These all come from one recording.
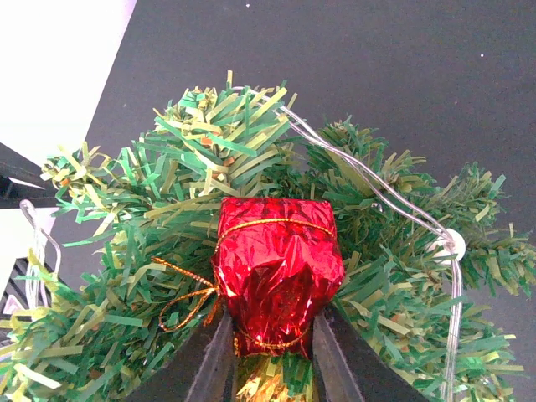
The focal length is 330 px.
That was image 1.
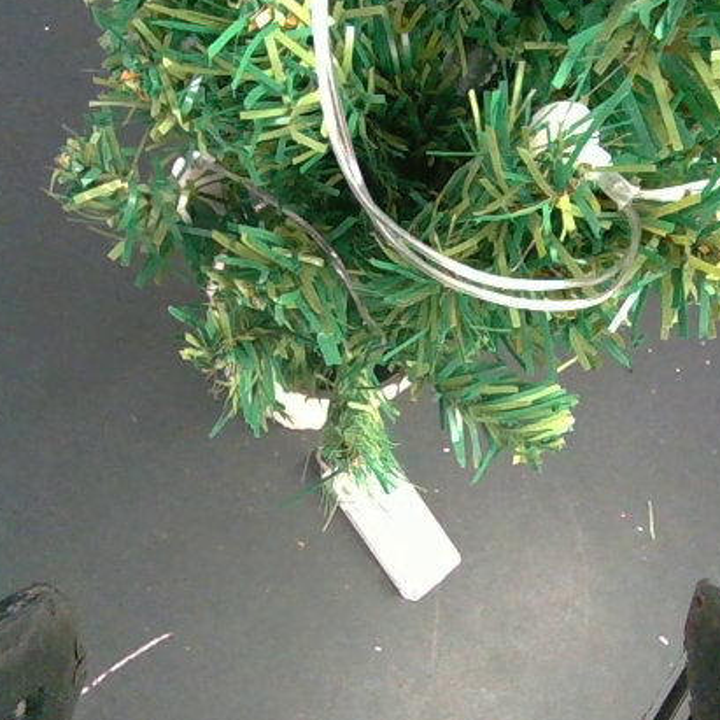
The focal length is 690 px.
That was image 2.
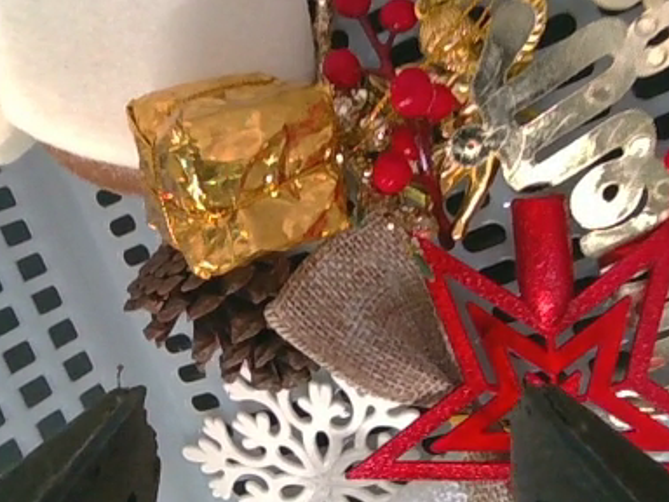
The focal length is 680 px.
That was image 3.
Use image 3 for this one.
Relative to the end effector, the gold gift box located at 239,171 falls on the left.
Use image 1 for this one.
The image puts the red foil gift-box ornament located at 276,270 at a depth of 81 mm.
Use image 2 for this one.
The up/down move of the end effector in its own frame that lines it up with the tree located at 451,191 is 45 mm up.
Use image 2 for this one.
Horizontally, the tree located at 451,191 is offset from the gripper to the right.
